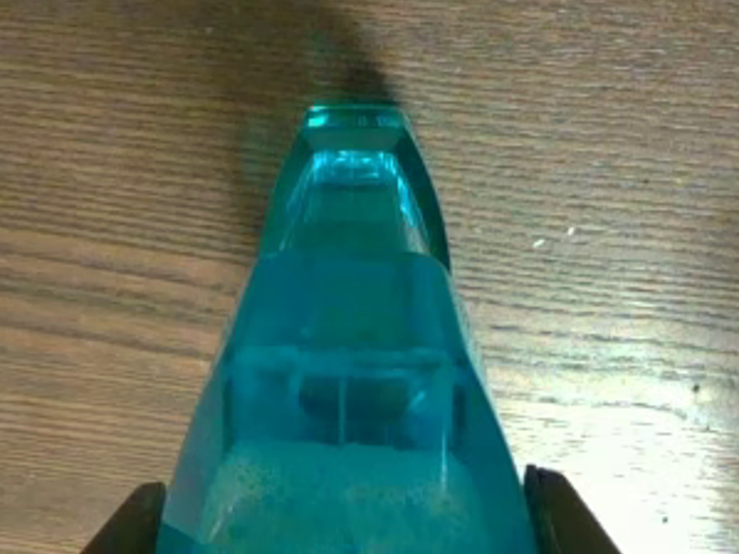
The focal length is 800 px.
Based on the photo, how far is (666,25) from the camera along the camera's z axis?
7.12 inches

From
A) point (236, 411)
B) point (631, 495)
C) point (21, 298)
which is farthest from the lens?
point (631, 495)

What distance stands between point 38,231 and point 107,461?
68mm

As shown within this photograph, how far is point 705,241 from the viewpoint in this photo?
0.653 feet

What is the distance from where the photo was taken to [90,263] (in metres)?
0.200

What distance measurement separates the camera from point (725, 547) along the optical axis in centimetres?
23.1

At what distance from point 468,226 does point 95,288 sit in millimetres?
96

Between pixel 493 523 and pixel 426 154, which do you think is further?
pixel 426 154

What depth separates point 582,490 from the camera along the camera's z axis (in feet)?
0.736

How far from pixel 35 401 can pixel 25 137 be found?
0.242 ft

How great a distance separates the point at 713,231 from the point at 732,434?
5.7 centimetres

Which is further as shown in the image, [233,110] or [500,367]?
[500,367]

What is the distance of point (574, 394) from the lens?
0.214 meters

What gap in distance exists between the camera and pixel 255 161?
7.53 inches

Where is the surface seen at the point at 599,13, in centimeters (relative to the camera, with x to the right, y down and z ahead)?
(5.1, -5.9, 18.0)

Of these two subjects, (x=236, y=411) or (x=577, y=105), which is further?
(x=577, y=105)

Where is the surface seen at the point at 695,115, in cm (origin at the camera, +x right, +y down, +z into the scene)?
(7.4, -3.7, 18.8)

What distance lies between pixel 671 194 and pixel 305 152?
0.087 m

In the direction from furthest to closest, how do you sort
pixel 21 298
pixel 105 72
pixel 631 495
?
pixel 631 495 → pixel 21 298 → pixel 105 72

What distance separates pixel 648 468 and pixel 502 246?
0.075 metres

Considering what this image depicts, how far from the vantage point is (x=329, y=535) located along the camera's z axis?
7.0cm

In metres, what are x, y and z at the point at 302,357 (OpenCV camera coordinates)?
(-0.007, 0.008, 0.078)

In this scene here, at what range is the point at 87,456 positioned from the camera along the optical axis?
221 millimetres
